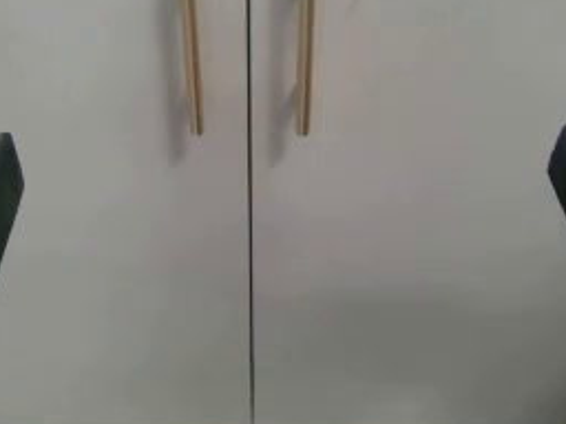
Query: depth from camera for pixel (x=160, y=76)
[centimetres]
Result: 53.8 cm.
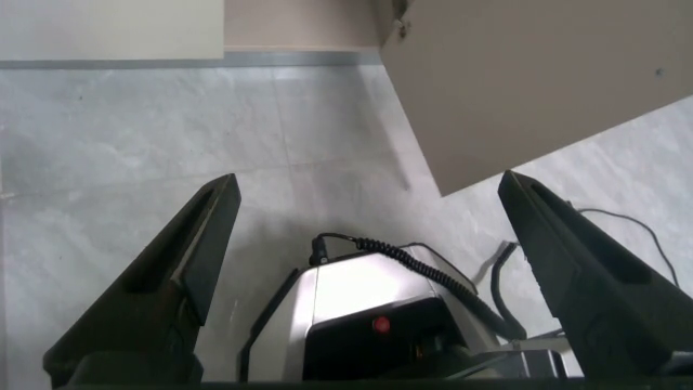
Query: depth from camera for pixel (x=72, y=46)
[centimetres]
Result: 62.2 cm.
